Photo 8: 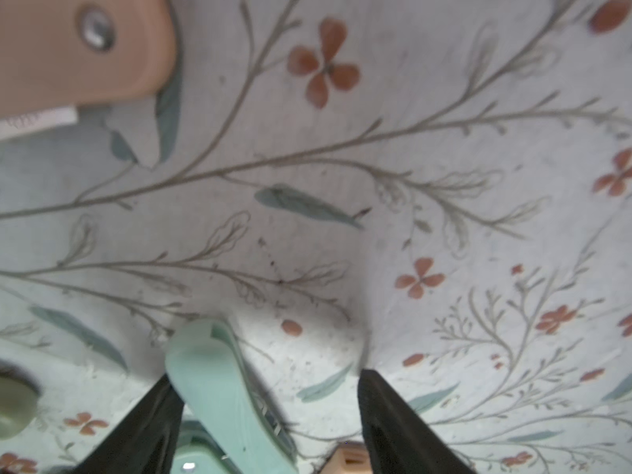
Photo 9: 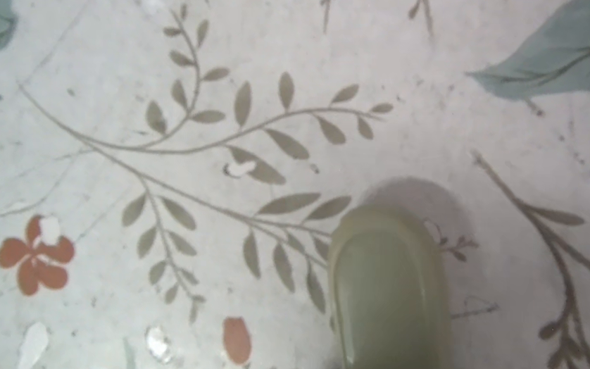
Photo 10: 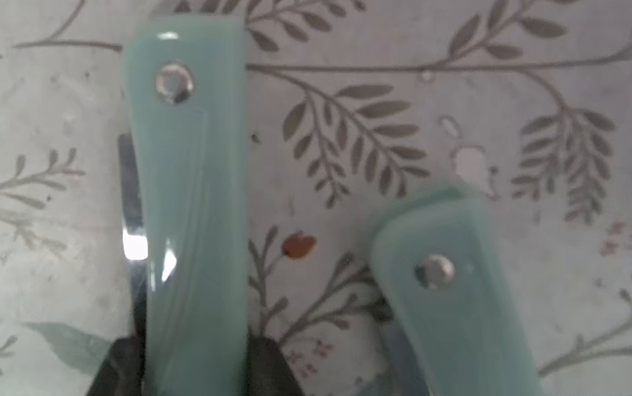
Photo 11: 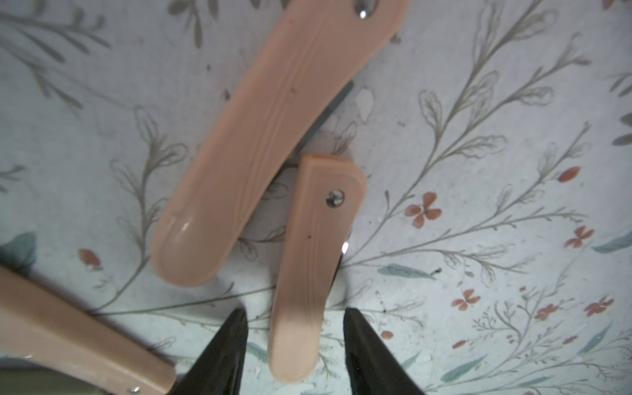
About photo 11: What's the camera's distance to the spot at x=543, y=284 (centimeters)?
around 10.5 cm
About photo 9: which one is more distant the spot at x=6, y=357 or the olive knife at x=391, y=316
the spot at x=6, y=357
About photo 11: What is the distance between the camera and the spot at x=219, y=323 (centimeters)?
around 9.0 cm
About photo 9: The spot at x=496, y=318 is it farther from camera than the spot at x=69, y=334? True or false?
false
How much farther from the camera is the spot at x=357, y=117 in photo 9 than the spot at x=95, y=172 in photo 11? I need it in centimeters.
3.8 cm
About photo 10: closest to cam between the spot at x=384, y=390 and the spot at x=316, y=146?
the spot at x=316, y=146
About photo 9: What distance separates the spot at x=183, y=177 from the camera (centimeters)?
around 11.0 cm
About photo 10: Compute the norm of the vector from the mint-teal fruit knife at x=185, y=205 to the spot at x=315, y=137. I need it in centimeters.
around 2.8 cm
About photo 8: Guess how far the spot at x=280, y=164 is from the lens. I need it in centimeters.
around 6.1 cm
